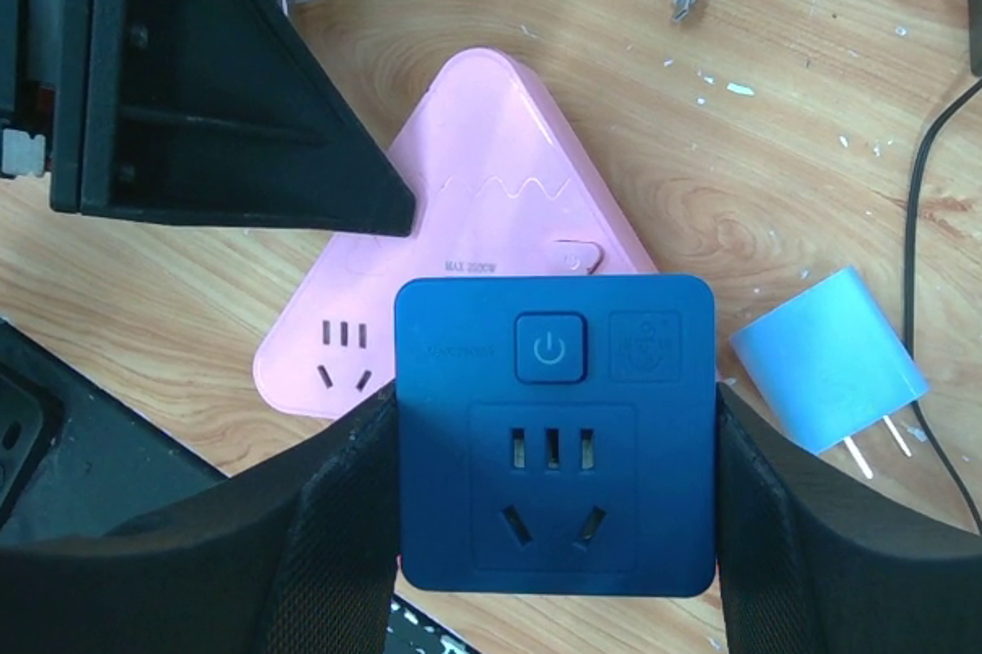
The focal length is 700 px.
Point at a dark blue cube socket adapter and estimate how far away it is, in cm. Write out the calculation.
Location: (555, 367)
Edge pixels: (555, 278), (555, 593)
Span in the image = 593 - 278 = 315 px
Actual span ≈ 5.6 cm
Depth = focal length * actual span / span in the image = 700 * 5.6 / 315 = 12.4 cm
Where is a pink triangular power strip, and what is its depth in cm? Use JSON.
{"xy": [523, 218], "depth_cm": 20.3}
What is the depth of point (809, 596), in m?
0.077
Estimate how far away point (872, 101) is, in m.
0.226
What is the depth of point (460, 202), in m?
0.207
